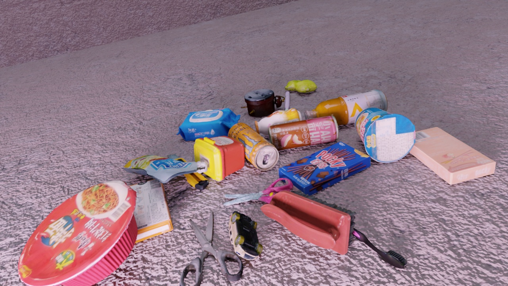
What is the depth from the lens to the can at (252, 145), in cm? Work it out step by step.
Edges: (233, 125), (274, 166)
True size parallel to the image plane ≈ 12.6 cm
Size in pixels = sqrt((274 - 233)^2 + (166 - 125)^2) = 58 px
Focal length ≈ 360 px
Distance = focal length * true size / size in pixels = 360 * 12.6 / 58 = 78.2 cm
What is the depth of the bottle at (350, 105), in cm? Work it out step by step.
Edges: (305, 117), (387, 102)
True size parallel to the image plane ≈ 19.8 cm
Size in pixels = sqrt((387 - 305)^2 + (117 - 102)^2) = 83 px
Distance = focal length * true size / size in pixels = 360 * 19.8 / 83 = 85.9 cm
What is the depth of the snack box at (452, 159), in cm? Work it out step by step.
Edges: (416, 131), (488, 175)
True size parallel to the image plane ≈ 15.7 cm
Size in pixels = sqrt((488 - 416)^2 + (175 - 131)^2) = 84 px
Distance = focal length * true size / size in pixels = 360 * 15.7 / 84 = 67.3 cm
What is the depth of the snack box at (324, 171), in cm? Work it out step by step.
Edges: (293, 184), (364, 153)
True size parallel to the image plane ≈ 14.9 cm
Size in pixels = sqrt((364 - 293)^2 + (184 - 153)^2) = 77 px
Distance = focal length * true size / size in pixels = 360 * 14.9 / 77 = 69.7 cm
